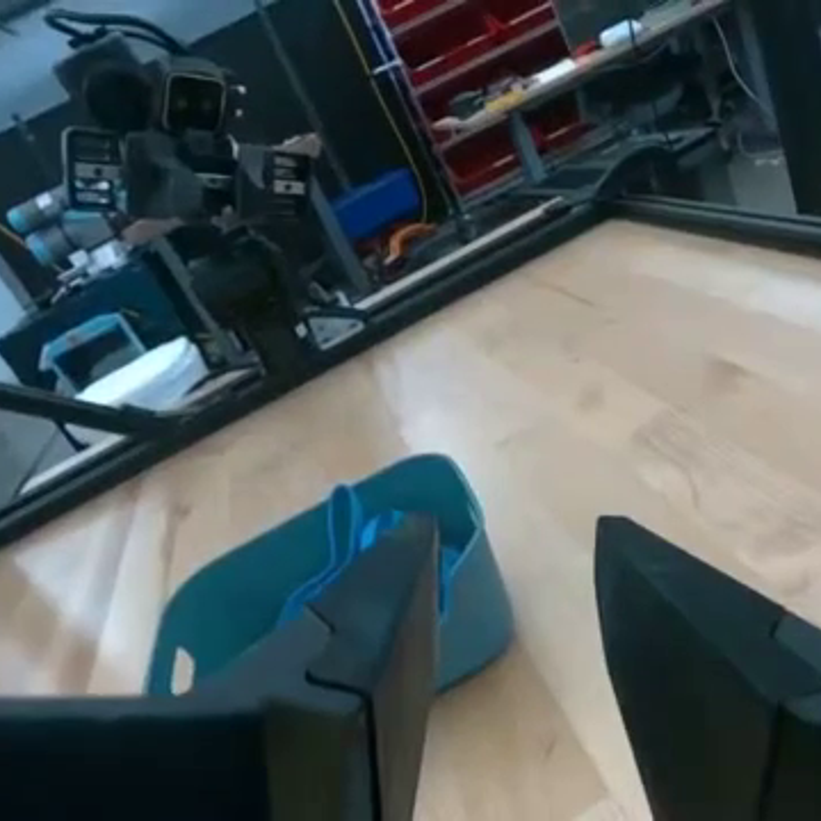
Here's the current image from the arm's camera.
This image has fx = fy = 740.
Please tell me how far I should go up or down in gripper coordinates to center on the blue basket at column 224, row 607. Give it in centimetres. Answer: 16.2 cm down
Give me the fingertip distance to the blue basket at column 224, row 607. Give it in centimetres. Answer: 29.5 cm
